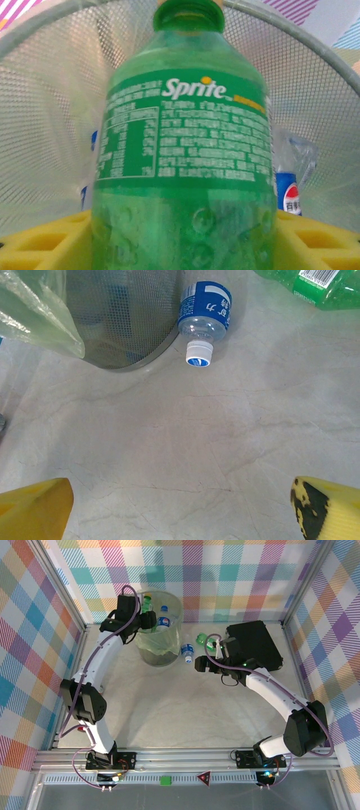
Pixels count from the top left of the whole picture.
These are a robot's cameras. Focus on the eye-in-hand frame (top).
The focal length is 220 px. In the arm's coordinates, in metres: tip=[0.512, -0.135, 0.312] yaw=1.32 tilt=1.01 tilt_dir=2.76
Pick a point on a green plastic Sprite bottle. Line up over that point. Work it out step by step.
Green plastic Sprite bottle: pixel (185, 140)
Where the gripper would land: (178, 219)
Error right in the image ≈ -0.007 m, after correcting for the viewing angle (in raw pixels, the point is right of the landing spot)
Error up in the image ≈ 0.014 m
Image right, in the arm's axes = (cos(yaw), sin(yaw)) = (cos(1.32), sin(1.32)) = (0.248, 0.969)
Image up, in the arm's axes = (-sin(yaw), cos(yaw)) = (-0.969, 0.248)
Move = error right × image right + error up × image up = -0.007 × (0.248, 0.969) + 0.014 × (-0.969, 0.248) = (-0.015, -0.003) m
Target = tip + move = (0.512, -0.135) + (-0.015, -0.003) = (0.497, -0.138) m
Length of the move = √((-0.015)² + (-0.003)²) = 0.015 m
Lined up to begin with (within 0.02 m)? 0.015 < 0.02, so yes
